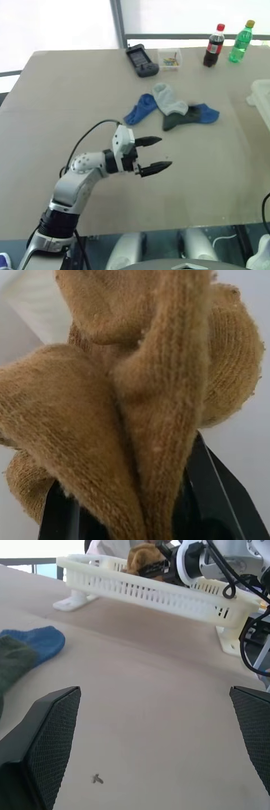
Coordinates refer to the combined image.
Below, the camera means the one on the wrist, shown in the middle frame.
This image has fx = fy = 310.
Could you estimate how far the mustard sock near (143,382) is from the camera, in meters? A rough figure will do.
0.06
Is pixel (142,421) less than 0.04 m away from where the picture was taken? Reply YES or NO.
NO
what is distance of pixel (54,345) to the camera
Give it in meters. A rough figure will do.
0.08
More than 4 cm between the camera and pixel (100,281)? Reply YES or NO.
YES
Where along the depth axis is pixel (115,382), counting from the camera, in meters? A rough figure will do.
0.07
